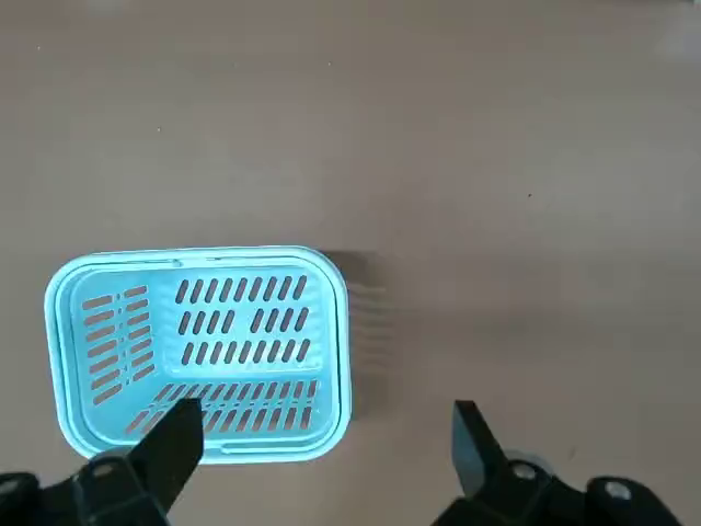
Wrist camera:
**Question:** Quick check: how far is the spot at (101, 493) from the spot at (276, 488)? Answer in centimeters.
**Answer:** 64.6 centimeters

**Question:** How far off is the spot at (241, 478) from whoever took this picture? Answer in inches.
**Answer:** 25.9 inches

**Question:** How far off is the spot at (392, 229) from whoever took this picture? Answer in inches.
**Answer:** 24.1 inches

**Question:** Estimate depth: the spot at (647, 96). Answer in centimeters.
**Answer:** 58.4 centimeters

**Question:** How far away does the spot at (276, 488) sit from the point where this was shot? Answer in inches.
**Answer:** 25.9 inches

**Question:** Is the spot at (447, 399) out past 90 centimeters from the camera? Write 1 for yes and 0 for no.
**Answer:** 0

